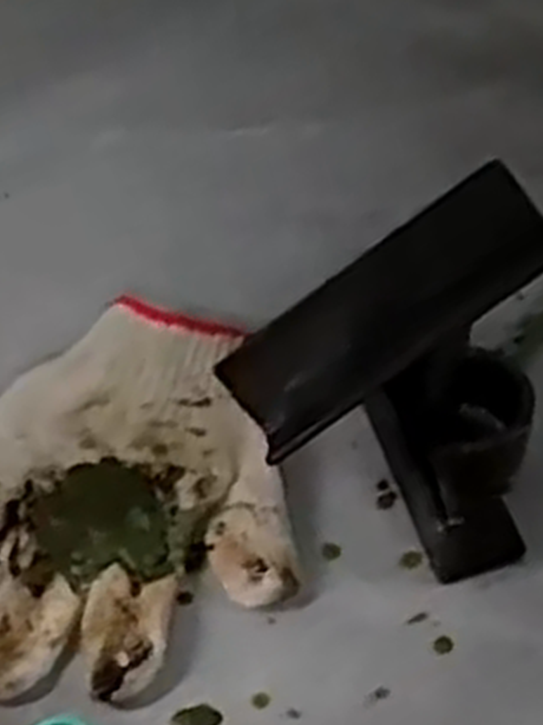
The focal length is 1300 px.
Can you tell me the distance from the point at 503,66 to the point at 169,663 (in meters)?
0.426

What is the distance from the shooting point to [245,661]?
494mm

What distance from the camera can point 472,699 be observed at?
0.483 meters

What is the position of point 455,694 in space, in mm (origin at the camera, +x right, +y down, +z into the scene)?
(70, 127, 483)

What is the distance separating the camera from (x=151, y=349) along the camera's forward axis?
1.901 feet

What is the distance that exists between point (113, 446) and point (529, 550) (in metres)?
0.183

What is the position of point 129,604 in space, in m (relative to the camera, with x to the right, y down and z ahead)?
(-0.055, 0.094, 0.498)

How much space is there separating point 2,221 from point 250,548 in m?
0.256

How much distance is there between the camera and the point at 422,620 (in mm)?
506

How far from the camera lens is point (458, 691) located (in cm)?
48.5

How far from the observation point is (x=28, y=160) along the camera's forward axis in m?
0.707

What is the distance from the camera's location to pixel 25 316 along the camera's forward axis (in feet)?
2.054

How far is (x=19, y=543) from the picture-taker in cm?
52.7

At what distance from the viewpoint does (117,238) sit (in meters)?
0.663

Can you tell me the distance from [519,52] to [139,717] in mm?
456

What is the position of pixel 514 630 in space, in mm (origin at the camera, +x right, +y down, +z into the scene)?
(96, 106, 503)

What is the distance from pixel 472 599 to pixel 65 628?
162 mm

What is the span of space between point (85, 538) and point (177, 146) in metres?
0.281
